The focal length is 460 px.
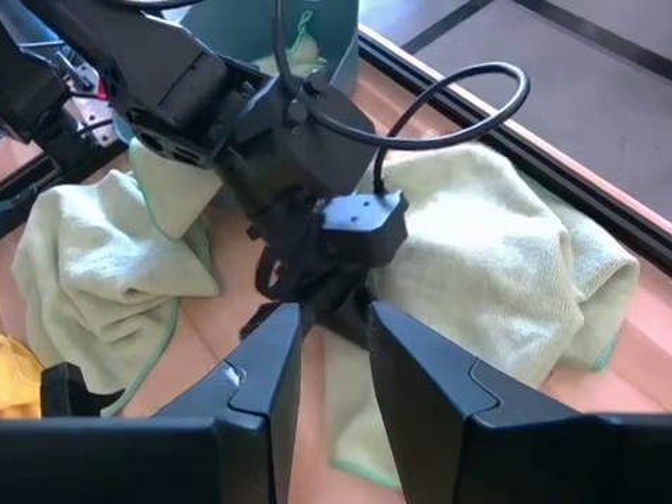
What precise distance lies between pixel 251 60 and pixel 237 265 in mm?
282

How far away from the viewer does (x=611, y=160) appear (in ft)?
4.439

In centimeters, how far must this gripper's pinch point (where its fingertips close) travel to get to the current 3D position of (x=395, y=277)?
30.0

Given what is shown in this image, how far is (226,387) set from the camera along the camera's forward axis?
0.208ft

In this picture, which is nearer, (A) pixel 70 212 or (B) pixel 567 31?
(A) pixel 70 212

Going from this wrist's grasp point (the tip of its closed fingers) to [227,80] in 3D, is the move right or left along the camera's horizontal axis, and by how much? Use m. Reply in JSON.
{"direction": "left", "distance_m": 0.076}

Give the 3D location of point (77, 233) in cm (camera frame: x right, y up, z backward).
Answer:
(-27.0, 2.0, -45.5)

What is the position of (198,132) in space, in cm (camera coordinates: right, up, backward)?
(-9.1, 7.9, -29.4)

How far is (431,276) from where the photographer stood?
0.388 meters

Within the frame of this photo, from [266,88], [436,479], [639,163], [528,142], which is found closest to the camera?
[436,479]

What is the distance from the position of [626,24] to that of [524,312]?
1.708 metres

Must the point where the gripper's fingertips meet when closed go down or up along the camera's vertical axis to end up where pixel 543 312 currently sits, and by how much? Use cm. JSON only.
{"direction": "down", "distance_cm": 2.6}

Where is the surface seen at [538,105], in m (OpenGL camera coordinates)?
(0.637, 0.464, -1.485)

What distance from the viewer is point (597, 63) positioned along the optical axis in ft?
5.023

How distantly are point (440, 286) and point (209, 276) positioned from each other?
8.76 inches

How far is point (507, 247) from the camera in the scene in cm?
37.4

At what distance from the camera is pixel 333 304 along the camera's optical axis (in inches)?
13.72

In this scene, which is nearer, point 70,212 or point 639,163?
point 70,212

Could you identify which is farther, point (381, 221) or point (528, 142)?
point (528, 142)

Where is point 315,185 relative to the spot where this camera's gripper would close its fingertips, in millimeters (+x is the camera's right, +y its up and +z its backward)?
(-15, 58, -161)

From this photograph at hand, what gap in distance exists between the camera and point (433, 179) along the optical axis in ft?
1.528

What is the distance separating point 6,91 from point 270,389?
515mm

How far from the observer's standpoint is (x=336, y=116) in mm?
276

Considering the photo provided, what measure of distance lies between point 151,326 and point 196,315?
50 millimetres

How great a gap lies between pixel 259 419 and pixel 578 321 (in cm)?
36.7

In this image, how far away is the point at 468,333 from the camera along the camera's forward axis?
0.359 metres

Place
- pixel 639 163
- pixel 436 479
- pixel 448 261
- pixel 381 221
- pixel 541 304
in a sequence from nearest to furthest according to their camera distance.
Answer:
1. pixel 436 479
2. pixel 381 221
3. pixel 541 304
4. pixel 448 261
5. pixel 639 163
